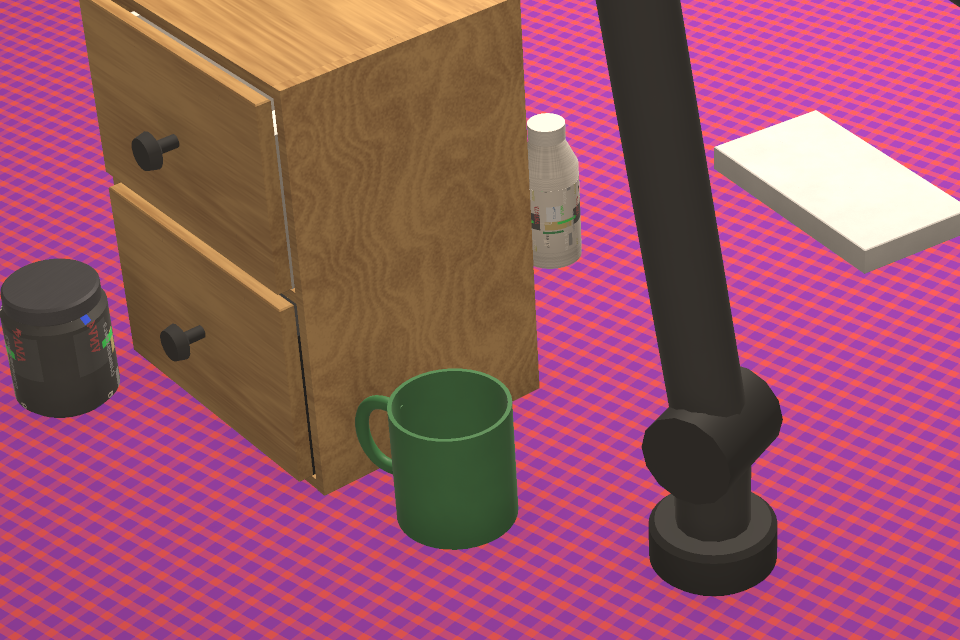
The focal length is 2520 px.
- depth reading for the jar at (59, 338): 6.1 ft
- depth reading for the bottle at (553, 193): 6.5 ft
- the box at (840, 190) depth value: 6.8 ft
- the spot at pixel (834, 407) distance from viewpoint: 6.1 ft
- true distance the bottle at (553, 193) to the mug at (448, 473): 1.2 ft
